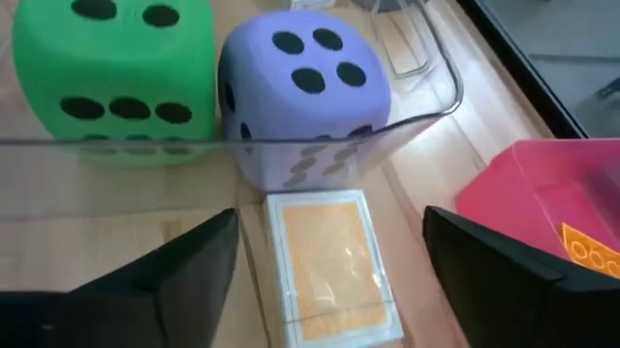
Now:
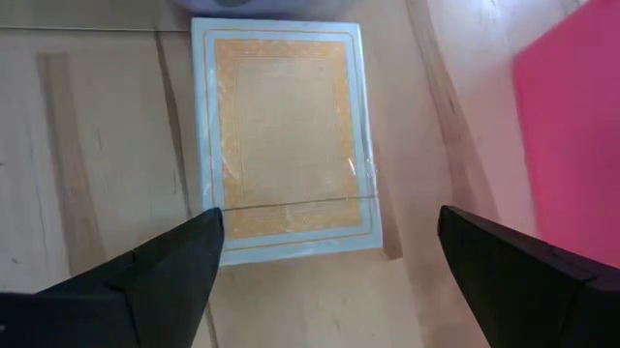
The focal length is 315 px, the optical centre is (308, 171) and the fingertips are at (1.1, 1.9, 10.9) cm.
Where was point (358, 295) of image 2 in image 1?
out of view
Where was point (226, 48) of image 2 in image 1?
[289, 212]
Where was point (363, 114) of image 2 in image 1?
[376, 246]
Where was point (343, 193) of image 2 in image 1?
[372, 300]
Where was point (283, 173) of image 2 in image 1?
[332, 289]
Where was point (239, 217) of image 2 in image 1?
[308, 324]
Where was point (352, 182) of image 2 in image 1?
[376, 291]
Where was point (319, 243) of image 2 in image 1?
[361, 338]
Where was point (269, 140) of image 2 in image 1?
[321, 268]
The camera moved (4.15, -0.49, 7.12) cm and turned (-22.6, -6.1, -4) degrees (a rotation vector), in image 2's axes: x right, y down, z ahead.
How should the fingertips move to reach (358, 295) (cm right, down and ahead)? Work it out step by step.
Match in image 1: out of view, so can't triangulate
Depth ≈ 14.5 cm
Right of the camera = (x − centre x) × depth ÷ focal length = (358 − 308) × 14.5 ÷ 315 = 2.3 cm
Down from the camera = (y − centre y) × depth ÷ focal length = (295 − 171) × 14.5 ÷ 315 = 5.7 cm
From the fingertips = (right, down, depth) − fingertips = (2.3, 5.7, 14.5) − (1.1, 1.9, 10.9) = (1.2, 3.8, 3.6) cm
Is that point where the fingertips would close? no
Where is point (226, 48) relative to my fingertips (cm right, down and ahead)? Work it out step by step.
Match in image 1: (289, 212)
Lens distortion: small
Corrected for the turn = (289, 212) rotated by (22.6, 6.1, 4) degrees = (325, 85)
Shift in x = 325 − 226 = 99 px
Pixels from centre = 325 − 308 = 17 px
Depth = (focal length × move right − pixels from centre × move ahead) ÷ shift = (315 × 4.15 − 17 × 7.12) ÷ 99 = (1307.25 − 121.04) ÷ 99 = 1186.21 ÷ 99 = 12.0 cm
Right of the camera = (x − centre x) × depth ÷ focal length = (226 − 308) × 12.0 ÷ 315 = -3.1 cm
Down from the camera = (y − centre y) × depth ÷ focal length = (48 − 171) × 12.0 ÷ 315 = -4.7 cm
From the fingertips = (right, down, depth) − fingertips = (-3.1, -4.7, 12.0) − (1.1, 1.9, 10.9) = (-4.2, -6.6, 1.1) cm
Is that point where the fingertips would close? no
